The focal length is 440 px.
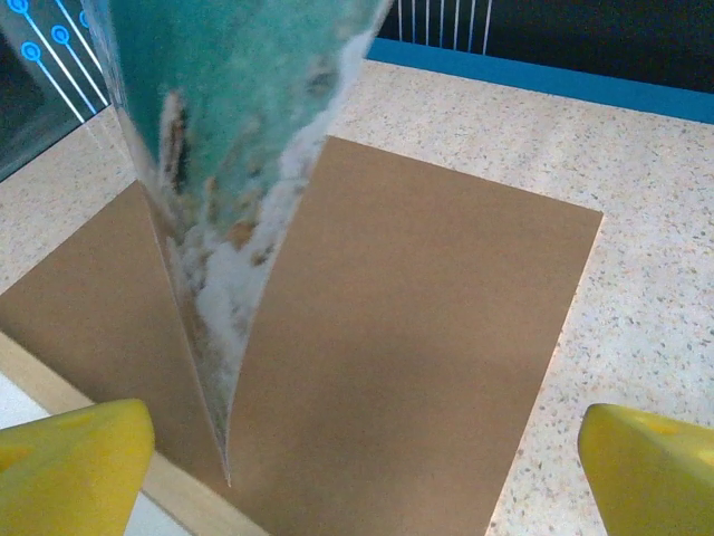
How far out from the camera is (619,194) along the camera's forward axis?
1.134 feet

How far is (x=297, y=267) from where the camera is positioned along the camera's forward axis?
0.34 m

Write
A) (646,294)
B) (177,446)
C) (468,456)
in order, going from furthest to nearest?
1. (646,294)
2. (177,446)
3. (468,456)

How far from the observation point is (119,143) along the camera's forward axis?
1.562ft

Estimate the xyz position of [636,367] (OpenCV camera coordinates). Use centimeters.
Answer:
(17.0, 6.1, 26.2)

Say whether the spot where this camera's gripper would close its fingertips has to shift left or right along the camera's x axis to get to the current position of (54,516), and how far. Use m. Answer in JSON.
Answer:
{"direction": "left", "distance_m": 0.048}

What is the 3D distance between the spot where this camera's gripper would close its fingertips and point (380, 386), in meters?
0.19

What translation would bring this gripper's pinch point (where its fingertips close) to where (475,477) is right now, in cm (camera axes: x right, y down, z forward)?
(6.4, 8.1, 14.3)

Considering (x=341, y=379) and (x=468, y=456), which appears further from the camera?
(x=341, y=379)

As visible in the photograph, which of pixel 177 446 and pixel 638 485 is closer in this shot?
pixel 638 485

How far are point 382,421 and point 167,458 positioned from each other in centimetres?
13.2

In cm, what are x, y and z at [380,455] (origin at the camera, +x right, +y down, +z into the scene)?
(1.4, 10.8, 24.9)

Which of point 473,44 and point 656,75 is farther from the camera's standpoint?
point 473,44

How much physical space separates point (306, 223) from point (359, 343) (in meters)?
0.12

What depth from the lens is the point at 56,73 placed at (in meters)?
0.47

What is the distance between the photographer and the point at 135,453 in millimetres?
89

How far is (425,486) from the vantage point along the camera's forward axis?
236mm

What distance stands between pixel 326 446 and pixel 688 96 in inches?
18.38

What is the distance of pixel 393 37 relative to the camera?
559 mm

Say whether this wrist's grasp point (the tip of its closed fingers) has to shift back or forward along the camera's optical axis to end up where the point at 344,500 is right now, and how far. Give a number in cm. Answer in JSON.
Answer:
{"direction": "forward", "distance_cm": 14.4}

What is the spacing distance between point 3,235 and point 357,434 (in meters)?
0.39

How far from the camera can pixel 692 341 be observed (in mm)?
267

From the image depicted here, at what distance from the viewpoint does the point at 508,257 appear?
32.1 cm

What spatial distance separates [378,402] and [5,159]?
1.564 ft

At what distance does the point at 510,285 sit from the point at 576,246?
62mm

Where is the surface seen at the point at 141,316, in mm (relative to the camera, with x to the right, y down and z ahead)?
(-165, 37, 330)

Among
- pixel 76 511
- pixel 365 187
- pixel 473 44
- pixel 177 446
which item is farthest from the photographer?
pixel 473 44
